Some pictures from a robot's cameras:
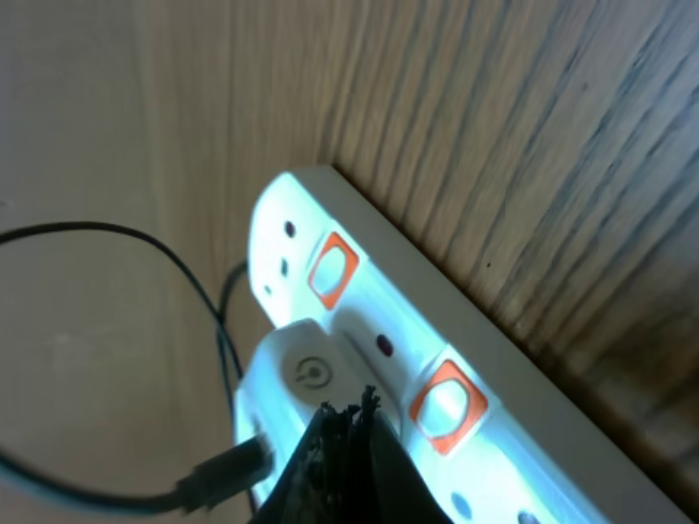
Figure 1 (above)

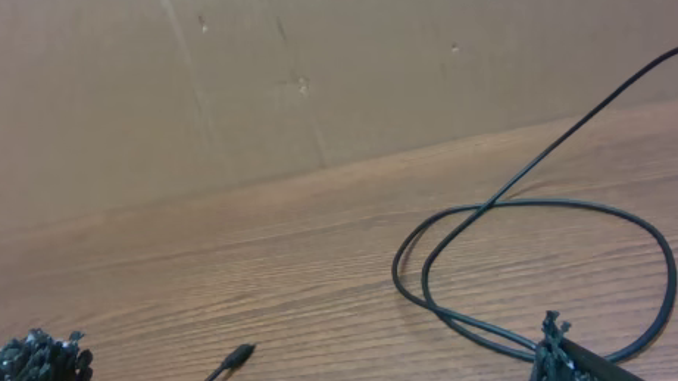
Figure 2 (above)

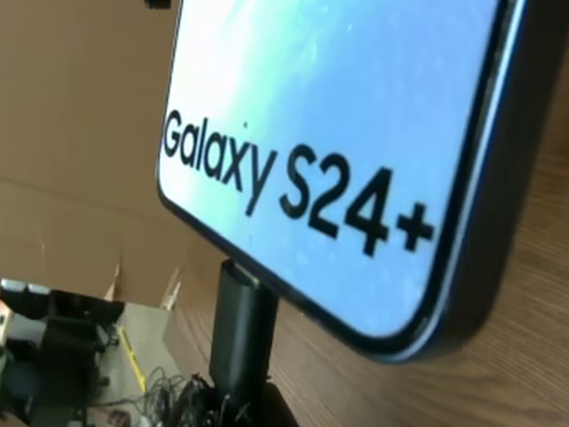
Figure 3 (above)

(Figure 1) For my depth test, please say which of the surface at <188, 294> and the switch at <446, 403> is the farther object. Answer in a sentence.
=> Comparing the switch at <446, 403> and the surface at <188, 294>, the more distant object is the surface at <188, 294>.
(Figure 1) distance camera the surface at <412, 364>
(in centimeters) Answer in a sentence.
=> In camera coordinates, the surface at <412, 364> has a depth of 13 cm.
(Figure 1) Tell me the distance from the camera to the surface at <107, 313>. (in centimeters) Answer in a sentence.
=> The distance between the lens and the surface at <107, 313> is 53 cm.
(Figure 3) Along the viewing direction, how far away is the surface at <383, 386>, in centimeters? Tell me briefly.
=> The depth of the surface at <383, 386> is 48 cm.
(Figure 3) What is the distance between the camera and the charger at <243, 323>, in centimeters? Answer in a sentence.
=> The distance between the lens and the charger at <243, 323> is 8 cm.
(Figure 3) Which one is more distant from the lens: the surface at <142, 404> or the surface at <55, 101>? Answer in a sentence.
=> For the surface at <142, 404> versus the surface at <55, 101>, the deeper object is the surface at <142, 404>.
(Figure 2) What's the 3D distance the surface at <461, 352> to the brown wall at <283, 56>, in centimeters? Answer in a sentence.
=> Measured in 3D, the distance from the surface at <461, 352> to the brown wall at <283, 56> is 42 cm.
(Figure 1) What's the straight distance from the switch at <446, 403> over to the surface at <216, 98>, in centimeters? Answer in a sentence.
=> From the switch at <446, 403> to the surface at <216, 98> it is 21 cm.
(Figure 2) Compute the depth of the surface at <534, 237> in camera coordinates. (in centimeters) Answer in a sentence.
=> The distance from the camera to the surface at <534, 237> is 41 cm.
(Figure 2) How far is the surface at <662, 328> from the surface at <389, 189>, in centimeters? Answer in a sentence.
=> The real-world distance between the surface at <662, 328> and the surface at <389, 189> is approximately 30 cm.
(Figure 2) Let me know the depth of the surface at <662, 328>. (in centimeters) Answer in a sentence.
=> Measured from the camera, the surface at <662, 328> is 30 cm away.
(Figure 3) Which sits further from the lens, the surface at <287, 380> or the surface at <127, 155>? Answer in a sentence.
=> Given the surface at <127, 155> and the surface at <287, 380>, the farther one from the lens is the surface at <127, 155>.
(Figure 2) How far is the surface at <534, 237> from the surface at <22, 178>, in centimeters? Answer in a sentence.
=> A straight line from the surface at <534, 237> to the surface at <22, 178> would be 77 cm long.
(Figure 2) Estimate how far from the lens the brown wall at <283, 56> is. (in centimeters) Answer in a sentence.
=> Measured from the camera, the brown wall at <283, 56> is 60 cm away.
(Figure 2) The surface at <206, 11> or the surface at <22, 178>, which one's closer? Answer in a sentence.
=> Looking at the surface at <22, 178> and the surface at <206, 11>, what sits nearer the lens is the surface at <206, 11>.
